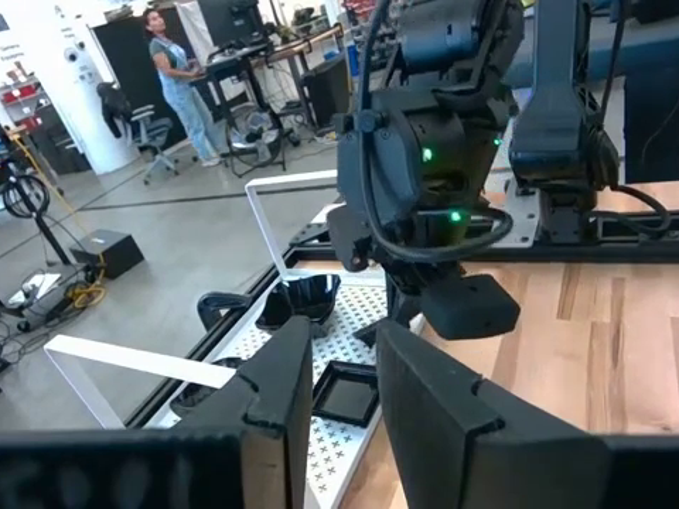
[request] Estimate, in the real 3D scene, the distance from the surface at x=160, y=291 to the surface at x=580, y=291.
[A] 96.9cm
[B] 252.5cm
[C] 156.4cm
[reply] B
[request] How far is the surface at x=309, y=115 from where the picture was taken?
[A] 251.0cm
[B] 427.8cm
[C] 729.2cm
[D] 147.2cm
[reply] B
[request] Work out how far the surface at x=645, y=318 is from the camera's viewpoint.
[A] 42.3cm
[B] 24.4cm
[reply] A
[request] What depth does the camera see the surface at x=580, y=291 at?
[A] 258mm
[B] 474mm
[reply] B
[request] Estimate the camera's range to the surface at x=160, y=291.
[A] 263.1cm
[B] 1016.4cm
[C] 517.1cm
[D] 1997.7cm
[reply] A
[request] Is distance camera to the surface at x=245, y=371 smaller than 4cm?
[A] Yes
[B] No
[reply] B
